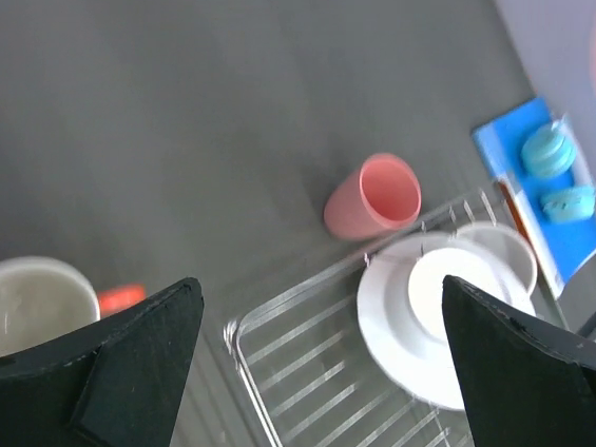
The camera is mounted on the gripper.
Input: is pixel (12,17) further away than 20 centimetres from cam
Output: Yes.
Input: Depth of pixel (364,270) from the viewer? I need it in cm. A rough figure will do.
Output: 52
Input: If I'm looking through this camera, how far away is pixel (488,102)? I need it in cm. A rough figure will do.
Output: 71
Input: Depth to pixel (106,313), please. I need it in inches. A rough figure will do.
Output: 12
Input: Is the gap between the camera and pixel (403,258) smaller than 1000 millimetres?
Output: Yes.
